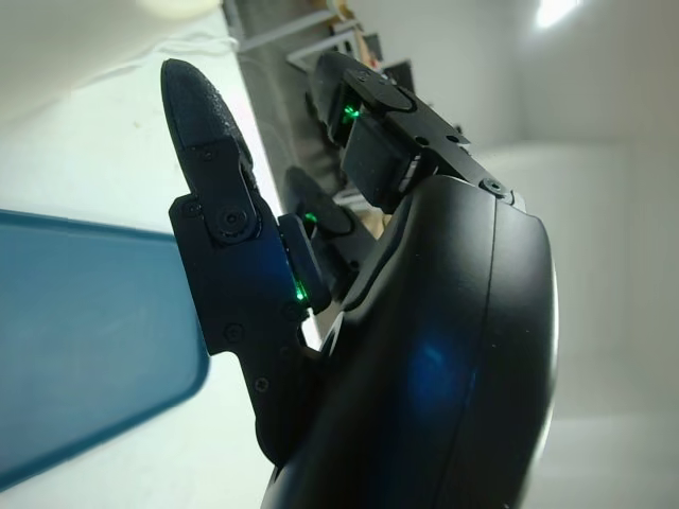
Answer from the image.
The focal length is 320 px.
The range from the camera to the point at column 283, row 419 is 7 centimetres.
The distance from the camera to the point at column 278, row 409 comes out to 7 centimetres.
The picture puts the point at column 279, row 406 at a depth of 7 centimetres.
